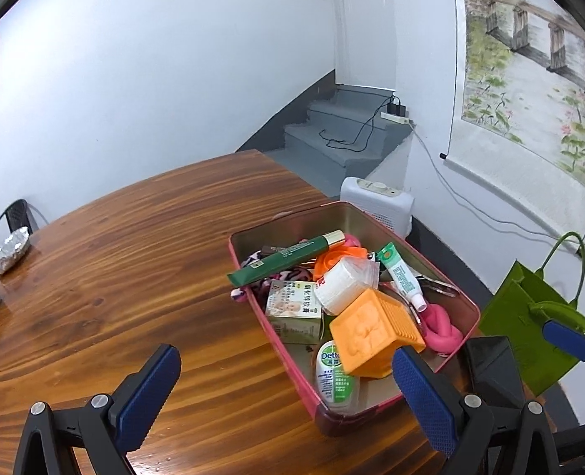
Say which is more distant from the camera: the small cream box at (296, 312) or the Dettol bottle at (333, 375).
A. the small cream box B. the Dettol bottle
A
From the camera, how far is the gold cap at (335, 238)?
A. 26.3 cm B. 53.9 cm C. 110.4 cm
A
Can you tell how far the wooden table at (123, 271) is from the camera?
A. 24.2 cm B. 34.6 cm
B
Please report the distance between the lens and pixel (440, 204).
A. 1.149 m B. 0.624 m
A
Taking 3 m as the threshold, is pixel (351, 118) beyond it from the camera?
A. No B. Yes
A
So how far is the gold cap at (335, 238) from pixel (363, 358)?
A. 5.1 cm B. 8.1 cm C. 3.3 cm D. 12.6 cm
D
